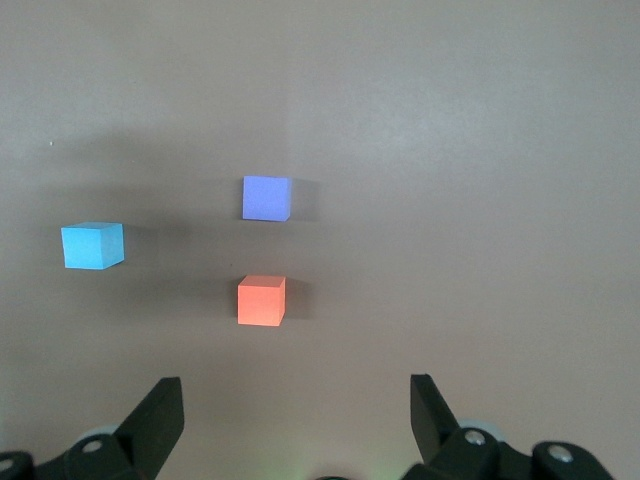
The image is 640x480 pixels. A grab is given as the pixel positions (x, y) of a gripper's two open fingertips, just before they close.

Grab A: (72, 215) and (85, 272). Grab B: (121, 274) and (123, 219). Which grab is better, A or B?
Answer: A

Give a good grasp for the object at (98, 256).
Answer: [[96, 216], [101, 271]]

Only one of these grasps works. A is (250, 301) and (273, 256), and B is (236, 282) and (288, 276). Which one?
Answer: B

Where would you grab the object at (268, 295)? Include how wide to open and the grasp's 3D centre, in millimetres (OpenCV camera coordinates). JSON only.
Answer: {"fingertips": [[240, 279], [283, 319]], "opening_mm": 90, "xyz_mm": [-93, 89, 596]}

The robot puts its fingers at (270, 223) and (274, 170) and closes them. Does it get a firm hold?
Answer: Yes

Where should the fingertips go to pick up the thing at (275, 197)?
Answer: [[241, 195], [297, 198]]

